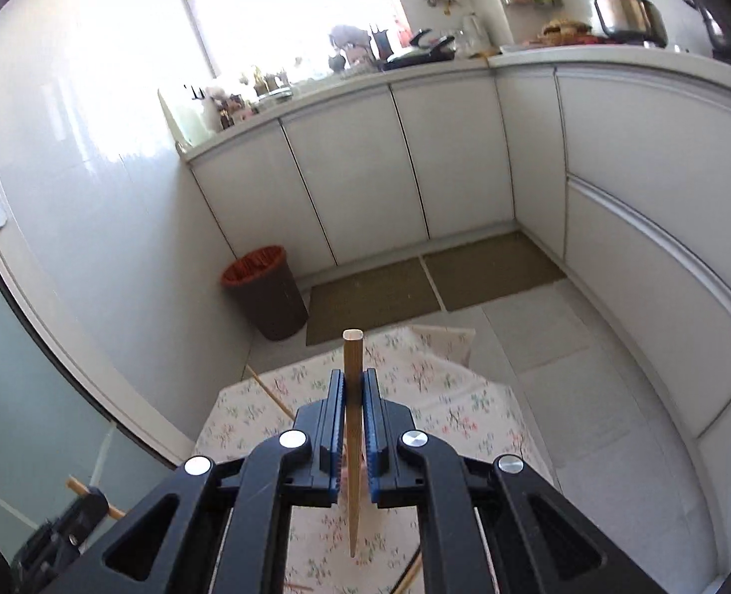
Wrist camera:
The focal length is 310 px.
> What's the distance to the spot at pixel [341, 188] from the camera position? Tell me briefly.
The depth is 1.107m.
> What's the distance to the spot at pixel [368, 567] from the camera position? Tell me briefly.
The depth is 0.289m.
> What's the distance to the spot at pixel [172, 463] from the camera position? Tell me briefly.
The depth is 0.463m.
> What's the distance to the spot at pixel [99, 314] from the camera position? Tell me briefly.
The depth is 0.497m.
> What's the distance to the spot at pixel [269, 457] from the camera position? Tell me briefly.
The depth is 0.067m.
